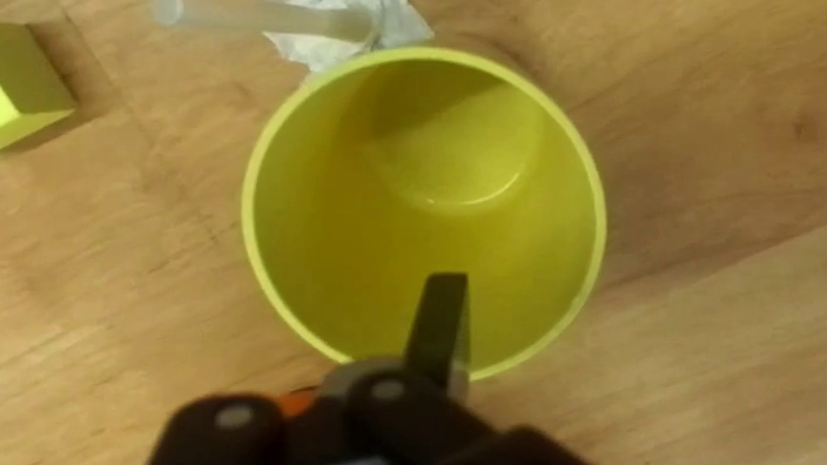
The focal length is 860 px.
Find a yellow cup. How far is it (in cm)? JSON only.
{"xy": [424, 213], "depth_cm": 26.7}
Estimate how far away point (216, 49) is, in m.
0.255
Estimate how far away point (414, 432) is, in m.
0.106
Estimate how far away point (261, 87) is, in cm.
25.9
